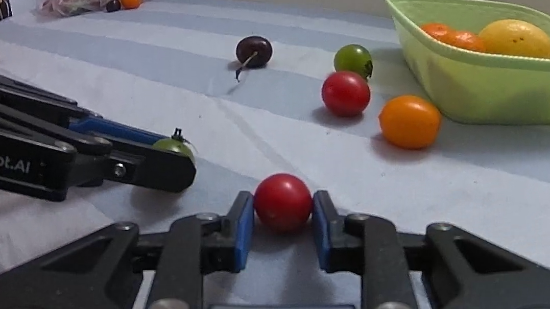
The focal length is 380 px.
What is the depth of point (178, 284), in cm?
6.6
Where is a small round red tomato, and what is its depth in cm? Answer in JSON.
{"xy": [283, 201], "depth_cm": 14.1}
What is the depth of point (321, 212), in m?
0.12
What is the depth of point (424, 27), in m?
0.29
